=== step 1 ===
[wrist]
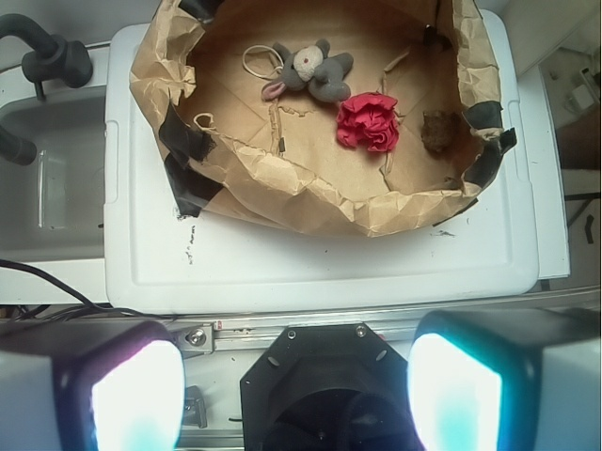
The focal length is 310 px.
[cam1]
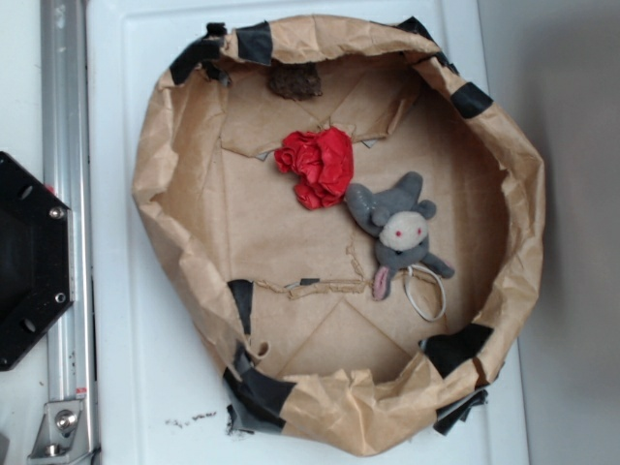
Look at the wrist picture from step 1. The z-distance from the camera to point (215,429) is 11.1 in.
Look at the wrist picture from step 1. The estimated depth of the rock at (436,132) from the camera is 10.7 in.
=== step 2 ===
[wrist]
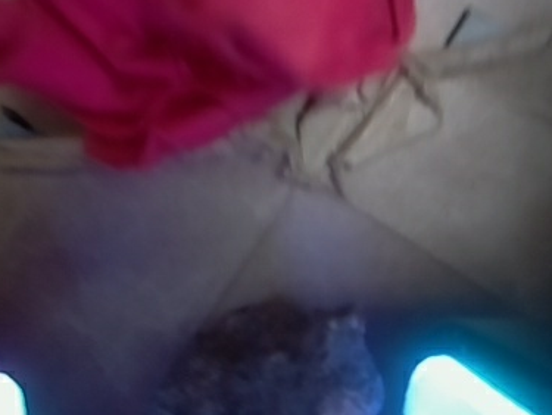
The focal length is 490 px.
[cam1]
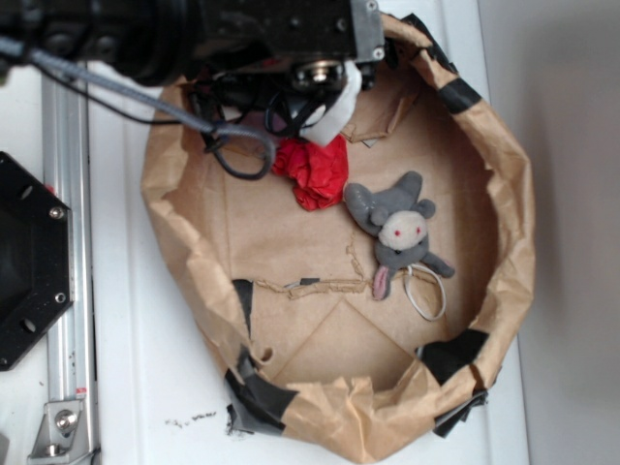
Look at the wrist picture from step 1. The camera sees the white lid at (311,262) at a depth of 11.5 in.
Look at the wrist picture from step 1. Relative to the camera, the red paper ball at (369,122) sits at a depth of 10.3 in.
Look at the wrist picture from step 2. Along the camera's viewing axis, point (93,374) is 3.4 in out.
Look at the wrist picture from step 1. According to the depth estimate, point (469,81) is 7.8 in from the camera.
